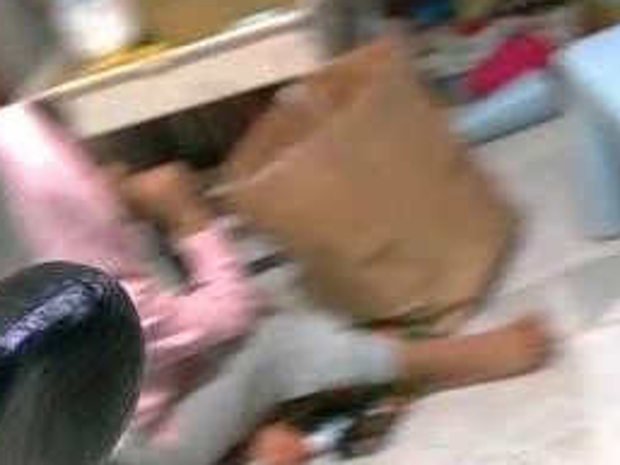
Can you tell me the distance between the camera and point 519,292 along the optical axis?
50.54 inches

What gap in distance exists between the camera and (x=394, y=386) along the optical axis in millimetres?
1187

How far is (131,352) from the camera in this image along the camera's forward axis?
11.2 centimetres

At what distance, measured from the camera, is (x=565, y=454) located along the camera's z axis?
3.438 ft

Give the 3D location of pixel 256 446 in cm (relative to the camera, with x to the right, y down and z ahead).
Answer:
(-6.4, 26.0, 119.6)

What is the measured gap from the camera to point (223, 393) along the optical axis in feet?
3.752

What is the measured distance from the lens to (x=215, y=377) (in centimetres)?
115.0

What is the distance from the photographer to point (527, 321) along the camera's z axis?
1.167 meters

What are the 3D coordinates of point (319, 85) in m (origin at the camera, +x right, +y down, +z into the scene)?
(0.013, -0.192, 1.299)

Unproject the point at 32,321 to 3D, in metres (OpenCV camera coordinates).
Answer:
(-0.023, 0.008, 0.084)

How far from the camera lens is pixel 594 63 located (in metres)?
1.128

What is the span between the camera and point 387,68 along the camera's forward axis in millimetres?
1188
